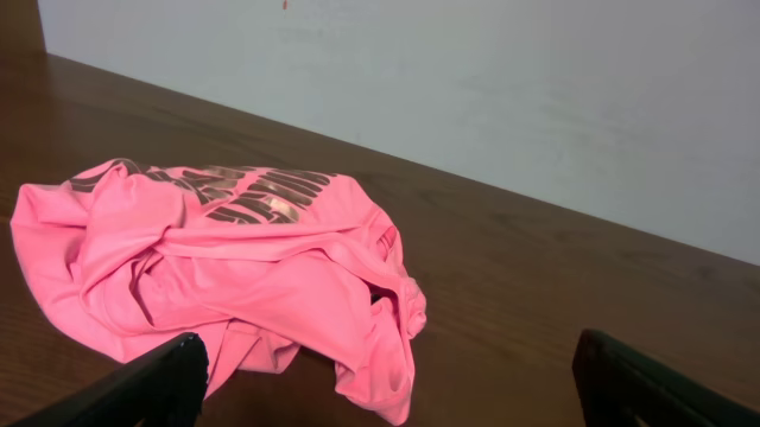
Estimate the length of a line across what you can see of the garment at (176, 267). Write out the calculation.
Real size ≈ 30.0 cm
Edge pixels: (15, 241), (424, 309)
Apparent size = √((424 − 15)² + (309 − 241)²) = 415 px
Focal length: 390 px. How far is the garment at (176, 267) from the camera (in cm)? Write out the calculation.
Depth = focal length × real size / apparent size = 390 × 30.0 / 415 = 28.2 cm
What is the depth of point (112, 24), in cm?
55.9
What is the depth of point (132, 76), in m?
0.595
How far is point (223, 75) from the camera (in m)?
0.583
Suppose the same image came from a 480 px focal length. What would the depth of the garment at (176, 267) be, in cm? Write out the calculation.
Depth = focal length × real size / apparent size = 480 × 30.0 / 415 = 34.7 cm
